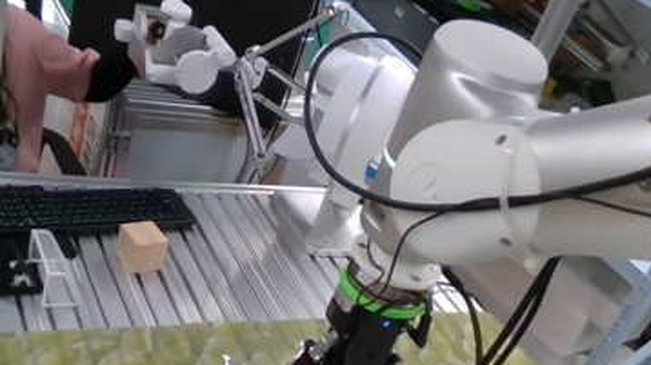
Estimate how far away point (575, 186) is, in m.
0.475
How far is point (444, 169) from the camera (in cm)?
54.1
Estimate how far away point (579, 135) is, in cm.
47.8
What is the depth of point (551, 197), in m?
0.488
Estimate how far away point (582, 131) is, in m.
0.478
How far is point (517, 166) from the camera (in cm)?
50.3
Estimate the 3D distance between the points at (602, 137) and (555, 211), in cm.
5.0
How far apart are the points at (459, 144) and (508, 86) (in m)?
0.112
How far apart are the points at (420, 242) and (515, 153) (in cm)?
9.4
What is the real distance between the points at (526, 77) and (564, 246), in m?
0.181
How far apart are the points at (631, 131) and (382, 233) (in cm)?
30.8
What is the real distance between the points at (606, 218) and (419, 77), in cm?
27.0
